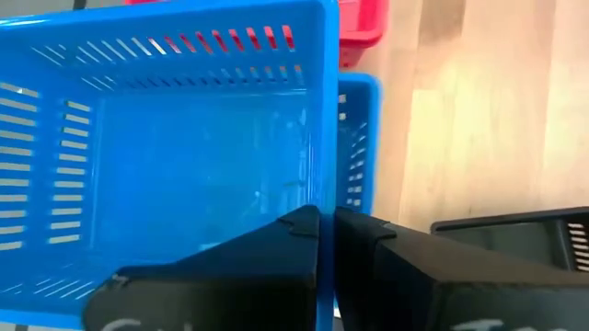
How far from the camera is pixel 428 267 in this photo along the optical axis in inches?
1.82

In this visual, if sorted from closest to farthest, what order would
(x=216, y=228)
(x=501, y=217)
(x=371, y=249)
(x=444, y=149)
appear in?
(x=371, y=249), (x=216, y=228), (x=501, y=217), (x=444, y=149)

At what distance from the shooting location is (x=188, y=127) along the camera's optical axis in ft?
0.671

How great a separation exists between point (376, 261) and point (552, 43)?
428 millimetres

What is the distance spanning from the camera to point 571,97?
1.076 feet

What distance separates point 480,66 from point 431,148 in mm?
117

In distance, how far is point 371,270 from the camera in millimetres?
64

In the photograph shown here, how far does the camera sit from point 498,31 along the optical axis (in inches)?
14.00

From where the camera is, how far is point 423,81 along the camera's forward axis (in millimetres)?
363

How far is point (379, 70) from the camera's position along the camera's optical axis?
37.6 centimetres

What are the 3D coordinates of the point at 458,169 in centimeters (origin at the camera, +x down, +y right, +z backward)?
(0.2, 18.4, -33.7)

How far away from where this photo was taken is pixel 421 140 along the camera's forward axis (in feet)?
1.153

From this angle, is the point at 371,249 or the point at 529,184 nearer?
the point at 371,249

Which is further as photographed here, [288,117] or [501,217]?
[501,217]

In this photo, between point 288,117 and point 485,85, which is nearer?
point 288,117

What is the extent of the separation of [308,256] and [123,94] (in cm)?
22.2

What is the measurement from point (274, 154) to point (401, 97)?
9.40 inches

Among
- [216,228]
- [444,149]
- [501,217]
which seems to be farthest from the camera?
[444,149]

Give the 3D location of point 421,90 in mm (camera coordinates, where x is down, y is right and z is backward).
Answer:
(-95, 152, -362)

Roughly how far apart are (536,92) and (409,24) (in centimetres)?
16.7

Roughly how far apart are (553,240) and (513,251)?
3.9cm

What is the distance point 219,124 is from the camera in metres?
0.201

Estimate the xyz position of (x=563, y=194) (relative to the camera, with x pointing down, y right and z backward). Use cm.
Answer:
(2.8, 28.4, -31.4)
